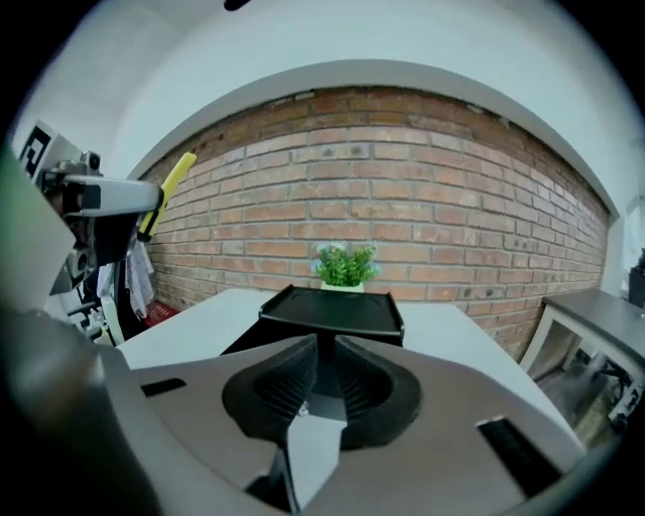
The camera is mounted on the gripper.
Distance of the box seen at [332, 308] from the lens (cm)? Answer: It's about 28.9 centimeters away.
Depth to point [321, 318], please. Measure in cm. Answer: The camera is 25.5 centimeters from point [321, 318].
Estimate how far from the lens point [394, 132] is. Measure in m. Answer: Around 0.364 meters.
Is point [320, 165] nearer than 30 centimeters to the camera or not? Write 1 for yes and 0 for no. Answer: 0
